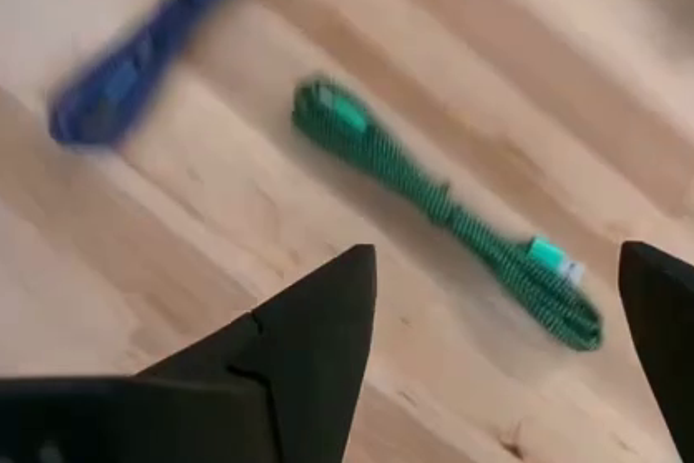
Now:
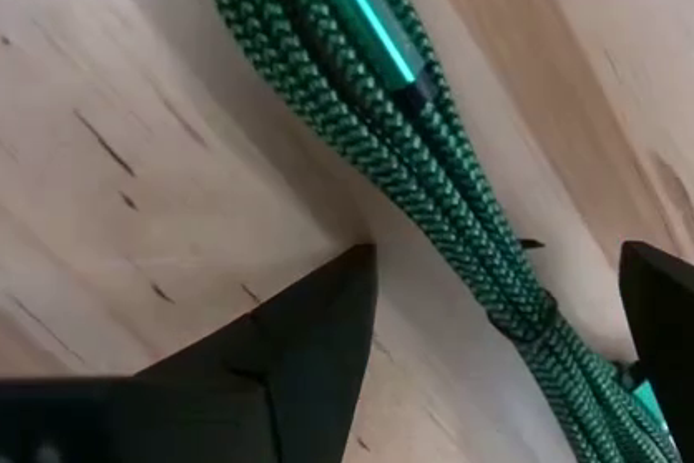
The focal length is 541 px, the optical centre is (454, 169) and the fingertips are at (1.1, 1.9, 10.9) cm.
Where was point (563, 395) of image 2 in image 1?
[487, 256]
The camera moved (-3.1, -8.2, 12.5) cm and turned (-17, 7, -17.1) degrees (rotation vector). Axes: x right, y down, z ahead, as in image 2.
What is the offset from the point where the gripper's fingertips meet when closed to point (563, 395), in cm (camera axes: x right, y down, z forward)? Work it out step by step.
In image 1: (487, 256)
Lens distortion: small
Without the rotation = (487, 256) rotated by (17, -7, 17.1) degrees = (418, 92)
Parallax in y = 92 − 395 = -303 px
Pixels from centre = 92 − 169 = -77 px
Depth = (focal length × move down − pixels from centre × move ahead) / parallax = (541 × (-8.2) − (-77) × 12.5) / (-303) = (-4436.2 − (-962.5)) / (-303) = -3473.7 / (-303) = 11.5 cm
Right of the camera = (x − centre x) × depth / focal length = (563 − 454) × 11.5 / 541 = 2.3 cm
Down from the camera = (y − centre y) × depth / focal length = (395 − 169) × 11.5 / 541 = 4.8 cm
From the fingertips = (right, down, depth) − fingertips = (2.3, 4.8, 11.5) − (1.1, 1.9, 10.9) = (1.2, 2.9, 0.6) cm
Would the fingertips close on that exact spot? no
